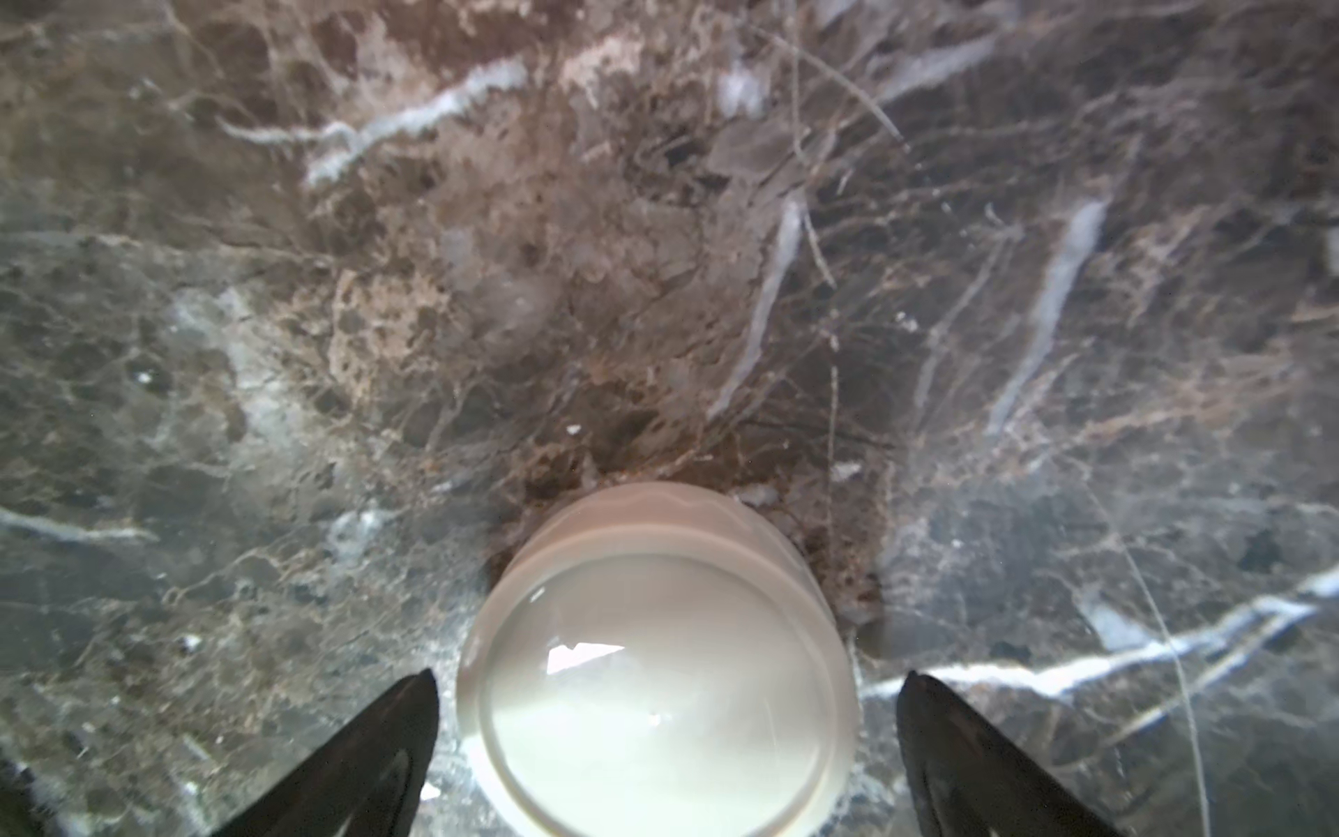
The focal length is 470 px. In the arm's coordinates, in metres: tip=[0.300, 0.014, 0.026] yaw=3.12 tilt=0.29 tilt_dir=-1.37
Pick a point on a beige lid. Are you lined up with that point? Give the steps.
Beige lid: at (653, 724)
Spot straight below the gripper: (666, 697)
Offset right in the image ≈ -0.002 m
Offset up in the image ≈ -0.002 m
Image right, in the arm's axes = (cos(yaw), sin(yaw)) = (cos(3.12), sin(3.12)) = (-1.000, 0.022)
Image up, in the arm's axes = (-sin(yaw), cos(yaw)) = (-0.022, -1.000)
Move = offset right * image right + offset up * image up = -0.002 * (-1.000, 0.022) + (-0.002) * (-0.022, -1.000) = (0.002, 0.002) m
Goal = tip + move = (0.300, 0.014) + (0.002, 0.002) = (0.302, 0.016) m
Length of the move = sqrt(0.002^2 + 0.002^2) = 0.003 m
Lined up (within 0.02 m)? 0.003 < 0.02, so yes
